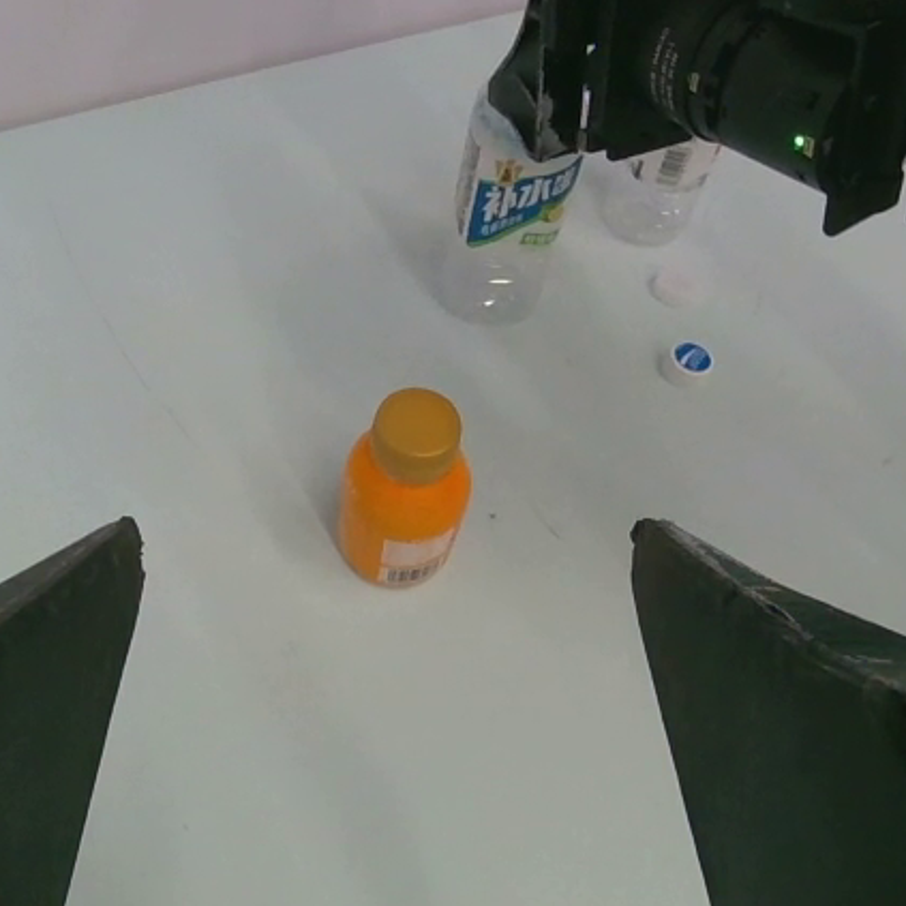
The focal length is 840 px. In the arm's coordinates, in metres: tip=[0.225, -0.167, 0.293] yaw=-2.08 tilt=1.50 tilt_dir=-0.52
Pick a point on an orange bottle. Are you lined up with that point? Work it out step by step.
Orange bottle: pixel (403, 497)
Going straight down, the gripper lands at: (337, 838)
Offset right in the picture ≈ 0.024 m
Offset up in the picture ≈ 0.130 m
Picture right, in the arm's axes = (cos(yaw), sin(yaw)) = (cos(-2.08), sin(-2.08)) = (-0.487, -0.873)
Picture up, in the arm's axes = (-sin(yaw), cos(yaw)) = (0.873, -0.487)
Move = offset right × picture right + offset up × picture up = 0.024 × (-0.487, -0.873) + 0.130 × (0.873, -0.487) = (0.102, -0.084) m
Goal = tip + move = (0.225, -0.167) + (0.102, -0.084) = (0.327, -0.251) m
Length of the move = √(0.102² + (-0.084)²) = 0.132 m
Lined up (within 0.02 m)? 0.132 ≥ 0.02, so no
